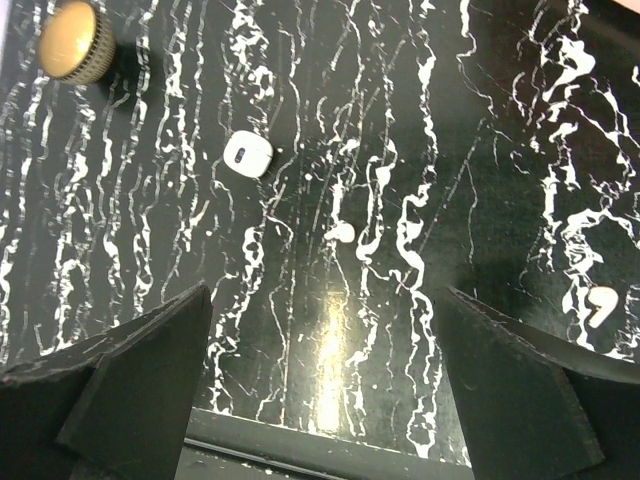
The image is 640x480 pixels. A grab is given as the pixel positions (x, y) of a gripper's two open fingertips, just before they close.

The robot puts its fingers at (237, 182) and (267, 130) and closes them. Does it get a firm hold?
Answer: Yes

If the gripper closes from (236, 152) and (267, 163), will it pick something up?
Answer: No

